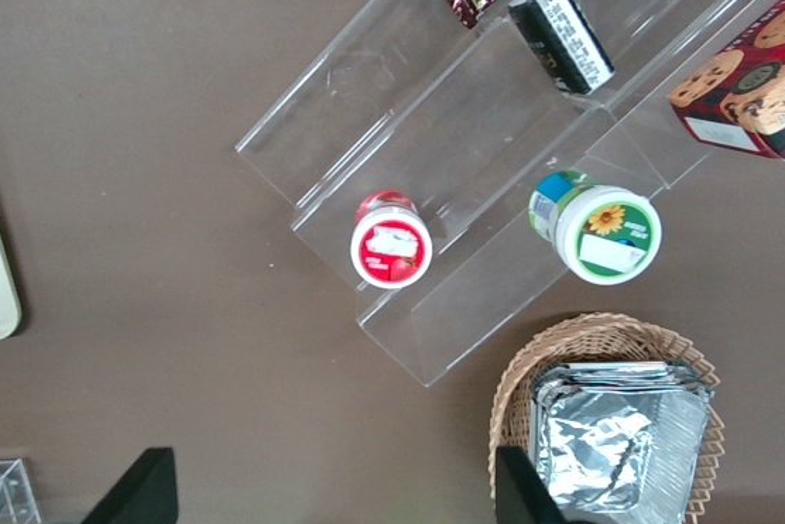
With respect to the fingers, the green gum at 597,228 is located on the right.
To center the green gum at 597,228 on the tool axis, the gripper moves 0.133 metres to the right and 0.054 metres up.
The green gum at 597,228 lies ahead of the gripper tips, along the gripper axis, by 0.152 metres.
